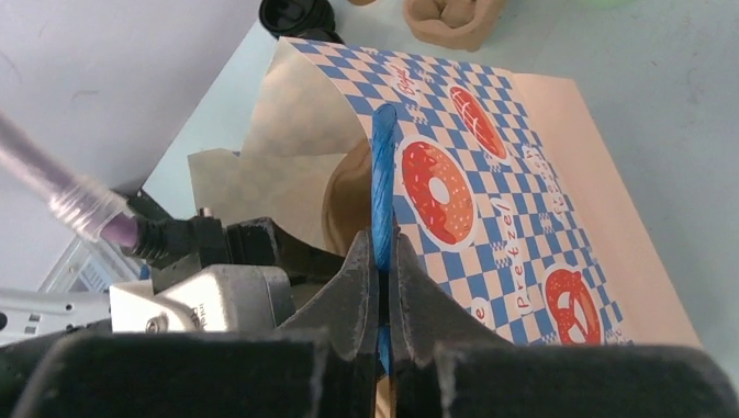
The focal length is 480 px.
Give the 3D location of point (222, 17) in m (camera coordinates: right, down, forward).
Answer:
(-0.238, -0.311, 0.761)

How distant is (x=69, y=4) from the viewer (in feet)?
1.98

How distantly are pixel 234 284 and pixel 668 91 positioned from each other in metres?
0.50

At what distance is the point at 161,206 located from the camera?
28.21 inches

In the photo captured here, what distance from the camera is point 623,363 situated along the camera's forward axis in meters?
0.03

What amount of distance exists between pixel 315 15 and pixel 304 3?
36mm

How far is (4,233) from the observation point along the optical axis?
691mm

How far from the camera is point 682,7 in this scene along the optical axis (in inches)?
18.79

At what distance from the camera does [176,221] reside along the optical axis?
12.6cm

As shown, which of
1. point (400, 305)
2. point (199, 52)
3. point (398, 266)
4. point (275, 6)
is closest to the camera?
point (400, 305)

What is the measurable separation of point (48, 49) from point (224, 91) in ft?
0.73

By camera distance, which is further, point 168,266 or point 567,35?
point 567,35

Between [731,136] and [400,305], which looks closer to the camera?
[400,305]

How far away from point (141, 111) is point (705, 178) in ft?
2.47

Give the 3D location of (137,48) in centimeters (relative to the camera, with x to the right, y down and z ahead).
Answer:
(-33.7, -23.4, 69.2)

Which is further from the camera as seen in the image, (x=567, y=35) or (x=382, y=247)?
(x=567, y=35)

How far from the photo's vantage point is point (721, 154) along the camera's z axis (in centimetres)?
42.7

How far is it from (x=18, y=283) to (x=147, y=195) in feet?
0.77

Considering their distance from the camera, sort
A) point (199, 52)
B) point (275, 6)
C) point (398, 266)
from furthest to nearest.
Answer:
point (199, 52), point (275, 6), point (398, 266)

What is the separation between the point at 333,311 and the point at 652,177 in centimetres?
46.0

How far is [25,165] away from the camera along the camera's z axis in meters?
0.11

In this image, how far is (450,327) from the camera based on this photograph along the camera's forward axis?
3.10 inches

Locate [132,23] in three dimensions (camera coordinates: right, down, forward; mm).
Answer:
(-334, -262, 668)
